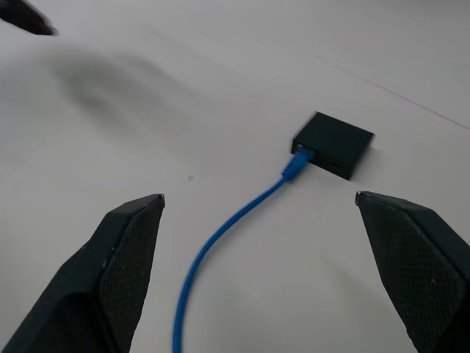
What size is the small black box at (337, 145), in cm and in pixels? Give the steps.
True size ≈ 4.8 cm
Edge pixels: (302, 129), (361, 157)
Size in the image = √((361 − 302)² + (157 − 129)²) = 65 px
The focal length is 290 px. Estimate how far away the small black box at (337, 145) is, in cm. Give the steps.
Distance = focal length × true size ÷ size in the image = 290 × 4.8 ÷ 65 = 21.4 cm
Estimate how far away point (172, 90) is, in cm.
30.2
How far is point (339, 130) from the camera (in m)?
0.22
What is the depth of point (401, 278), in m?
0.08
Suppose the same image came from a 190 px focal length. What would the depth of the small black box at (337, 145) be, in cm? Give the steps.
Distance = focal length × true size ÷ size in the image = 190 × 4.8 ÷ 65 = 14.0 cm
